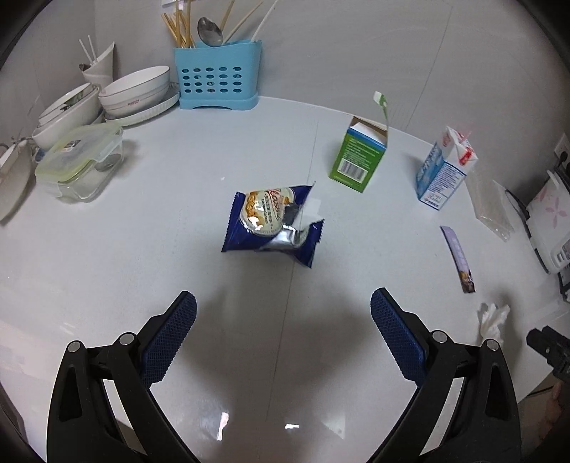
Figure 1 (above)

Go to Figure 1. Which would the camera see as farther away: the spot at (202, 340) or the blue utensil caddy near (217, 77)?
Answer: the blue utensil caddy near (217, 77)
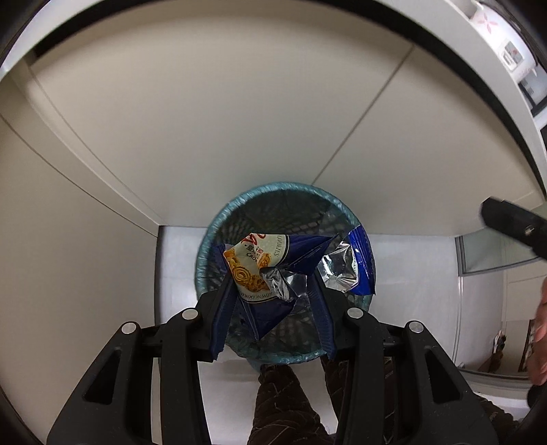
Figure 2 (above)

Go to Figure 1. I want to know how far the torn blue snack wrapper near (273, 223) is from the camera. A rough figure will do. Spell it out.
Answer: one hundred eighty-five millimetres
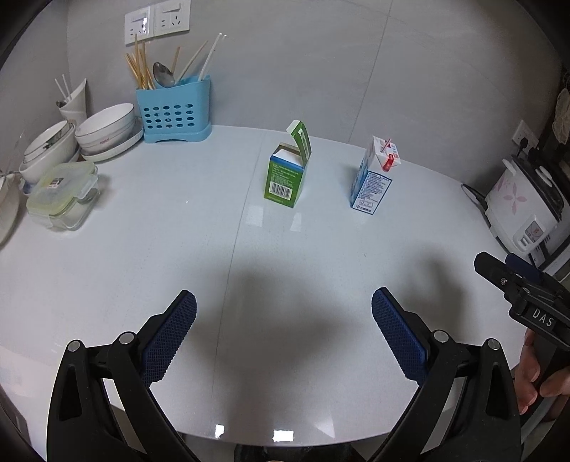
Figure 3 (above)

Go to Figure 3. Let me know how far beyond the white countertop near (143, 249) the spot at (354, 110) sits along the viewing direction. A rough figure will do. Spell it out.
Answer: one hundred sixty-three millimetres
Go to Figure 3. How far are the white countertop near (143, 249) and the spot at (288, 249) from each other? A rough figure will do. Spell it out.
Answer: one hundred ninety-two millimetres
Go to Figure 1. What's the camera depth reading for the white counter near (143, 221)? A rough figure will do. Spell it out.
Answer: two hundred three millimetres
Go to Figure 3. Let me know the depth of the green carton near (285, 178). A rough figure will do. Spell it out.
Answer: two hundred eighty-one millimetres
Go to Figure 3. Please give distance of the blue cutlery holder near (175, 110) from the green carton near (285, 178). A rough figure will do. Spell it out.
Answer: two hundred eighty-one millimetres
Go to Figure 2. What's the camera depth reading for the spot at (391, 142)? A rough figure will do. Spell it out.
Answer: two hundred forty millimetres
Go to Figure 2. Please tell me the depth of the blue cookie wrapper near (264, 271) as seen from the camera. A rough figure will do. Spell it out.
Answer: ninety-three millimetres
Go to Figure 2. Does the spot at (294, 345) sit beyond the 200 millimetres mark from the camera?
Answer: yes
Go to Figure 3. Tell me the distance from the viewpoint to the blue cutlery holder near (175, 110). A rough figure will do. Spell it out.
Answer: three hundred forty-four millimetres
